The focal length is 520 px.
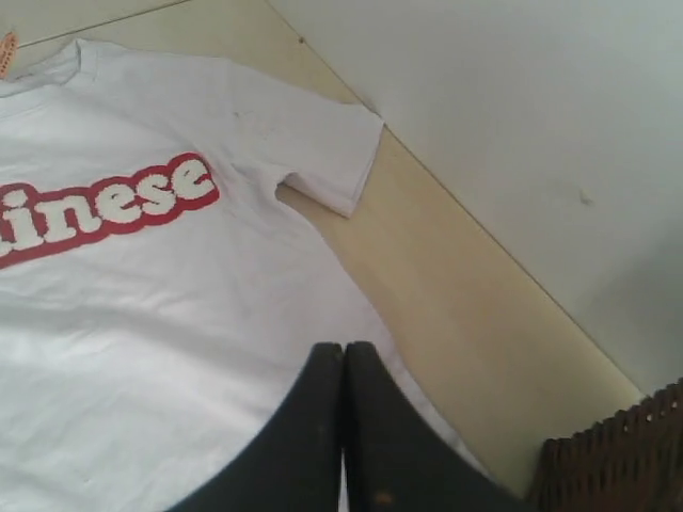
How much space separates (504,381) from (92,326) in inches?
14.24

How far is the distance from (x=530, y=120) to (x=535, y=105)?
0.02m

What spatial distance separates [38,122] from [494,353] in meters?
0.48

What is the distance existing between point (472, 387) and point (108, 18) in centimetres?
54.8

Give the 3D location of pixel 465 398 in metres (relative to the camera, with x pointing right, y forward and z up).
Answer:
(0.114, 0.479, -0.148)

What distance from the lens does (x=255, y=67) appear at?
60.9cm

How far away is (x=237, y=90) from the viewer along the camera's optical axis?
584 millimetres

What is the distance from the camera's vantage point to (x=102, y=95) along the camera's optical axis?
20.58 inches

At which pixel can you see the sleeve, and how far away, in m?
(331,149), 0.578 m

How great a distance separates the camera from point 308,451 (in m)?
0.07

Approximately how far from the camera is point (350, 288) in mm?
504

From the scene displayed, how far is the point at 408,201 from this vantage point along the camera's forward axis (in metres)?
0.57

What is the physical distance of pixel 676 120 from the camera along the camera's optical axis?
14.32 inches

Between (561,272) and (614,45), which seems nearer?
(614,45)

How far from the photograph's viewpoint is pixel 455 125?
527 millimetres

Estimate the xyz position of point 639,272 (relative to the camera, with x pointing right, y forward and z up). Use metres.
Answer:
(0.255, 0.451, -0.032)

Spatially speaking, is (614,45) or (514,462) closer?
(614,45)

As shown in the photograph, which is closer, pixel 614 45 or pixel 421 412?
pixel 614 45
